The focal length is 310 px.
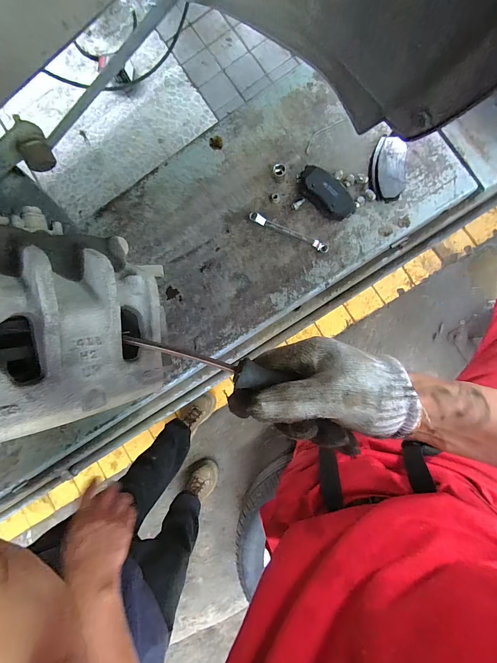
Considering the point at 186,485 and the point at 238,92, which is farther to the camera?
the point at 238,92

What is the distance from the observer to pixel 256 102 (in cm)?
73.8

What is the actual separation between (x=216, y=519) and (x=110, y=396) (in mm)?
1420

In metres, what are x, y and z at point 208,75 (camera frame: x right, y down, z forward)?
(-0.199, -1.272, 1.541)

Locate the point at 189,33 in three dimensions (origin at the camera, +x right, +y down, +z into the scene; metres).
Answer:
(-0.290, -1.452, 1.509)

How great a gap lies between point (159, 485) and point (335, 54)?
1258 millimetres

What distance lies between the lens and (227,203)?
741mm

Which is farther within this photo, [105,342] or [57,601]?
[57,601]

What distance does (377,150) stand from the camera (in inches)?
27.12

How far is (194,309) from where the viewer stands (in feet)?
2.437

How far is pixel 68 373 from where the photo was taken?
0.211 m

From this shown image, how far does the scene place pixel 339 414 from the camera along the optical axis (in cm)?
22.7

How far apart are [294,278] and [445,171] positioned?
1.324 feet

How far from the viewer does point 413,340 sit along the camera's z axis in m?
1.377

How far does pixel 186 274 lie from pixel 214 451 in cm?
93.5

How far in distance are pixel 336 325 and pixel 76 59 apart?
1866mm

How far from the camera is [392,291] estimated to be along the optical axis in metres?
1.383

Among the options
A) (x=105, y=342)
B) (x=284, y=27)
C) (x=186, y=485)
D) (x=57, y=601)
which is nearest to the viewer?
(x=105, y=342)

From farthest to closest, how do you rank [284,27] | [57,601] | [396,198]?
[396,198] > [284,27] > [57,601]

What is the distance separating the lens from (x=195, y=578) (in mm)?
1353

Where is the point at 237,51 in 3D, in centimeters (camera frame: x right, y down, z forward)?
(-5.5, -134.5, 148.5)

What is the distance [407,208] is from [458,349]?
93.0cm

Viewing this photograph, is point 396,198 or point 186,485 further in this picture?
point 186,485
